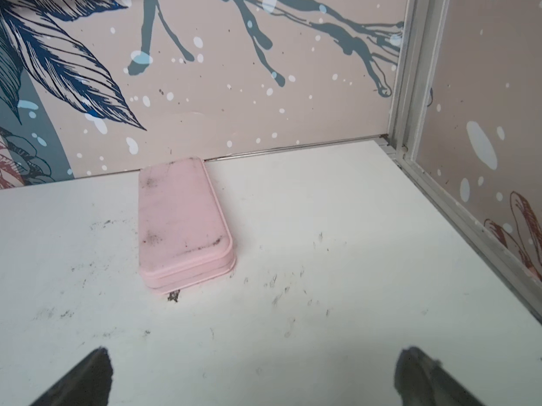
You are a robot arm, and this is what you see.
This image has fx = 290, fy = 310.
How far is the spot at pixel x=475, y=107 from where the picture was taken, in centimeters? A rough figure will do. about 36 cm
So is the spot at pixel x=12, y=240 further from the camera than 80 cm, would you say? no
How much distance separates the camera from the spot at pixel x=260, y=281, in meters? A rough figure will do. about 0.28 m
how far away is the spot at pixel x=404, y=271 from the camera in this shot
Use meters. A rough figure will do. about 0.28 m
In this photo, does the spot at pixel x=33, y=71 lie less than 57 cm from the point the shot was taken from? yes
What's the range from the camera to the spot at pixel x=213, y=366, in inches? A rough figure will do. about 9 in
